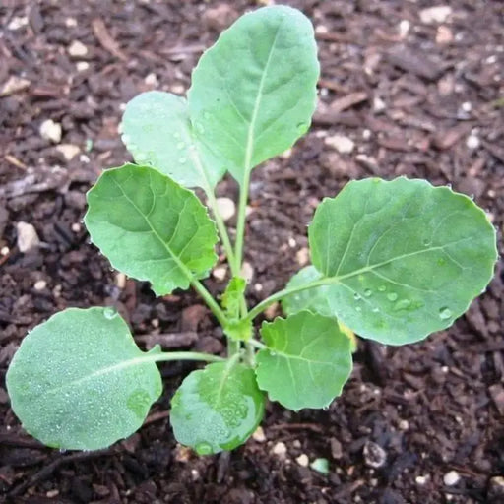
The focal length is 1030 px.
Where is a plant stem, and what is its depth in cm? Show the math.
Position in the image: (241, 220)
Endpoints: (237, 270), (246, 167)
Size in pixels = sqrt((246 - 237)**2 + (270 - 167)**2) = 103 px
Real size ~ 2.4 cm
Depth = focal length * real size / size in pixels = 1030 * 2.4 / 103 = 24.0 cm
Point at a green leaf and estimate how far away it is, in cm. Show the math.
Position in the image: (399, 257)
Endpoints: (298, 279), (495, 251)
Size in pixels = sqrt((495 - 298)**2 + (279 - 251)**2) = 199 px
Real size ~ 4.2 cm
Depth = focal length * real size / size in pixels = 1030 * 4.2 / 199 = 21.7 cm
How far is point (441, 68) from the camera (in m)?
0.313
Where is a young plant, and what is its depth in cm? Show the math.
Position in the image: (172, 246)
Endpoints: (23, 423), (405, 179)
Size in pixels = sqrt((405 - 23)**2 + (423 - 179)**2) = 453 px
Real size ~ 9.7 cm
Depth = focal length * real size / size in pixels = 1030 * 9.7 / 453 = 22.1 cm
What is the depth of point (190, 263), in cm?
23.0
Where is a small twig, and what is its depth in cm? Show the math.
Position in the image: (55, 466)
Endpoints: (8, 494), (109, 448)
Size in pixels = sqrt((109 - 8)**2 + (494 - 448)**2) = 111 px
Real size ~ 2.6 cm
Depth = focal length * real size / size in pixels = 1030 * 2.6 / 111 = 24.1 cm
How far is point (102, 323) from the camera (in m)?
0.224
